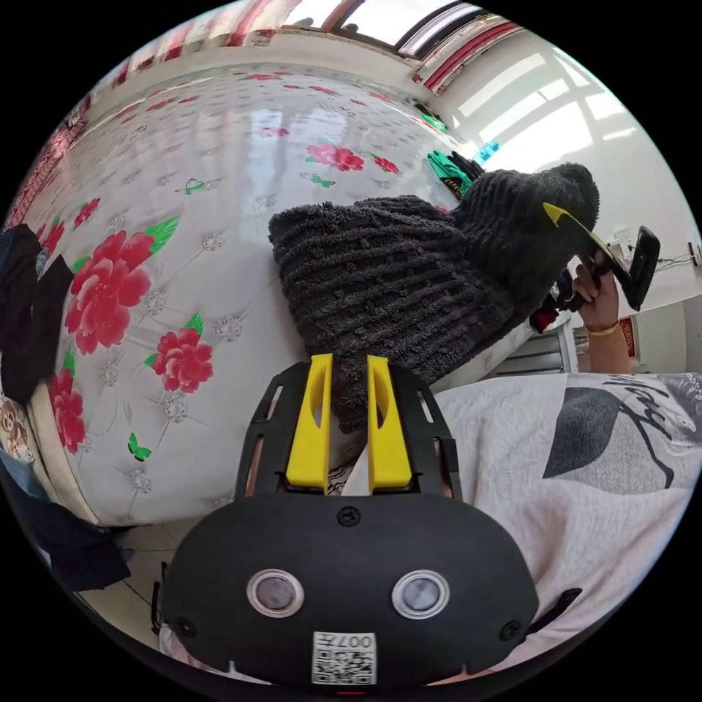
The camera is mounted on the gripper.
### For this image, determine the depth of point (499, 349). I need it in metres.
0.471 meters, roughly.

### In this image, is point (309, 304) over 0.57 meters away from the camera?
no

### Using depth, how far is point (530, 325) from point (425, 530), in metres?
~0.932 meters

